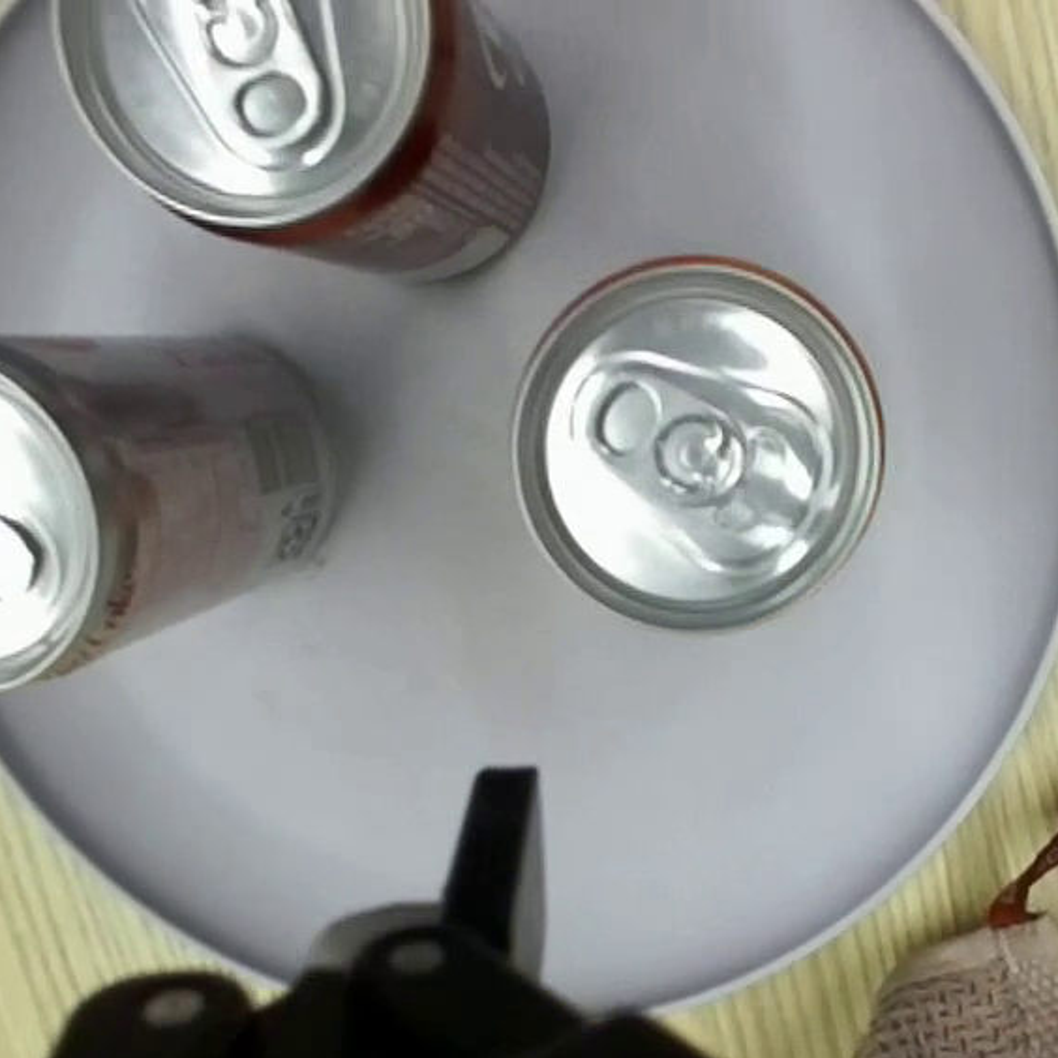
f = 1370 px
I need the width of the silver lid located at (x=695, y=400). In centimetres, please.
5.4cm.
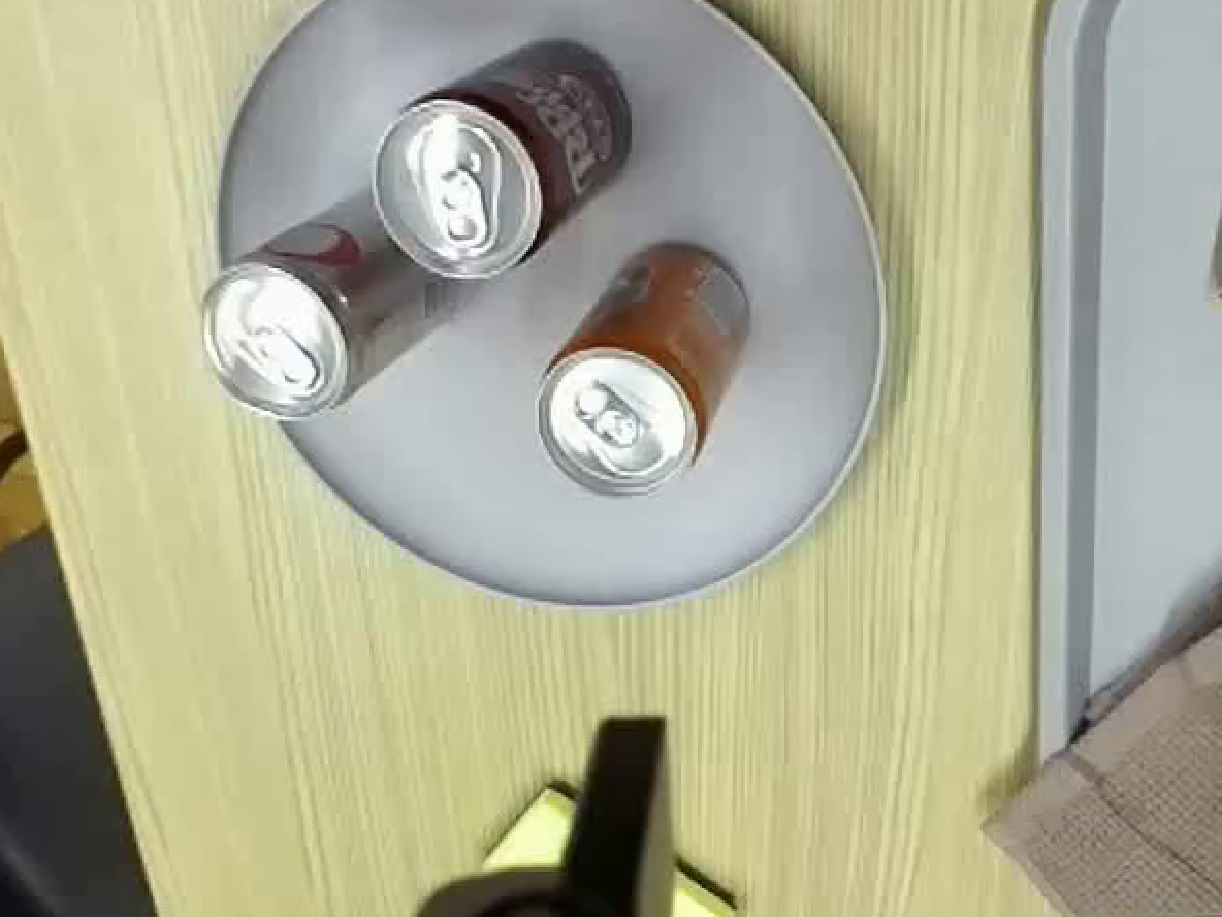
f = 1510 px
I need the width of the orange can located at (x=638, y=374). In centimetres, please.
5.1cm.
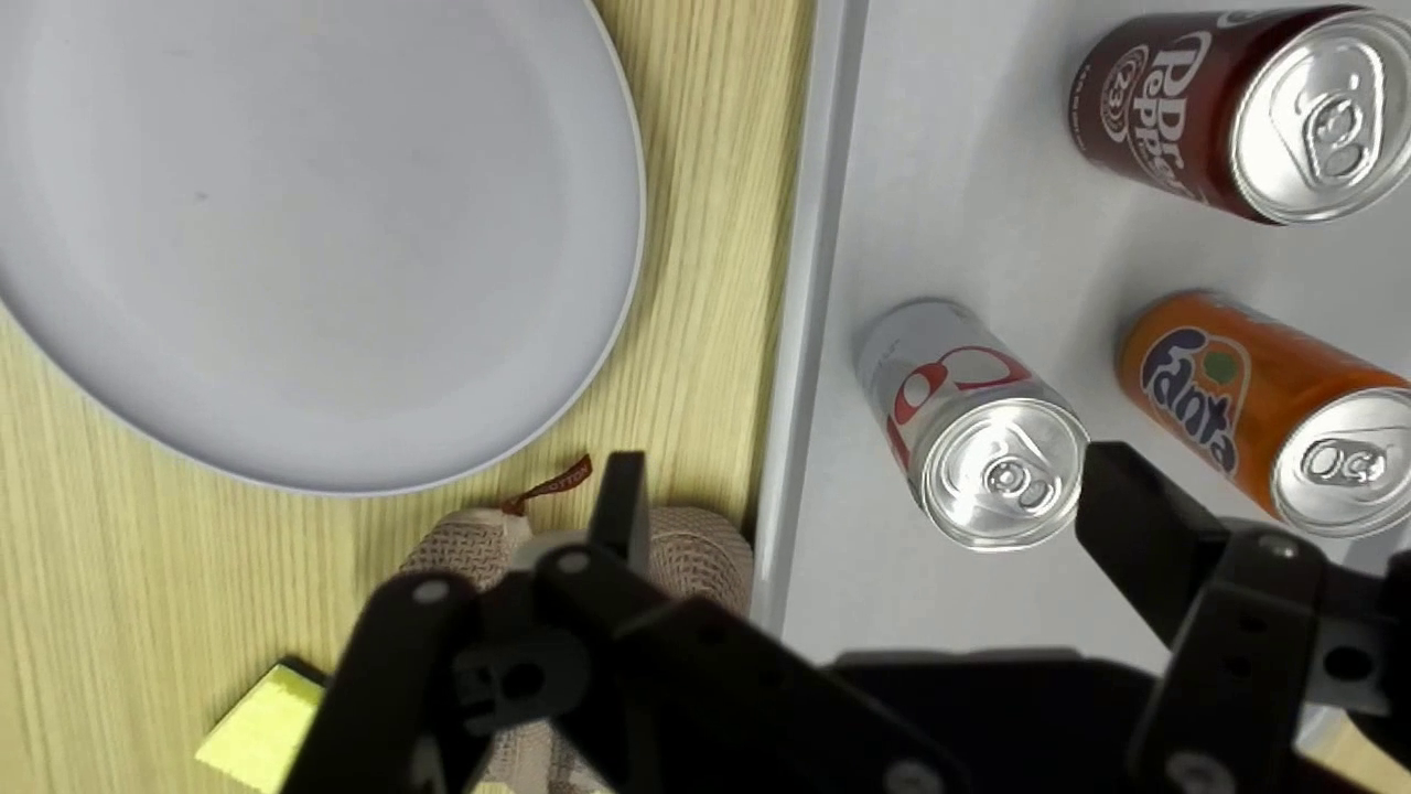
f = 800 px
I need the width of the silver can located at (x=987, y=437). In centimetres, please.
5.0cm.
